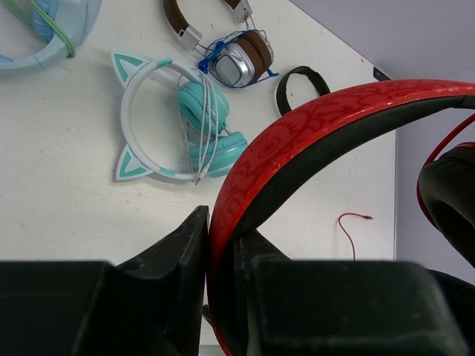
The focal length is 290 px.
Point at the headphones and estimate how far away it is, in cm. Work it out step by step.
Position in the image: (202, 103)
Edges: (178, 61), (182, 179)
Apparent size = sqrt((182 - 178)**2 + (179 - 61)**2) = 118 px
Real size ~ 16.8 cm
Distance from the camera = focal length * real size / apparent size = 290 * 16.8 / 118 = 41.3 cm
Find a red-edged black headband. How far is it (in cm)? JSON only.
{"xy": [323, 129], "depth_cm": 9.0}
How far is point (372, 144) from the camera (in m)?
0.741
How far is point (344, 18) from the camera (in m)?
0.668
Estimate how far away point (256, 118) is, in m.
0.551
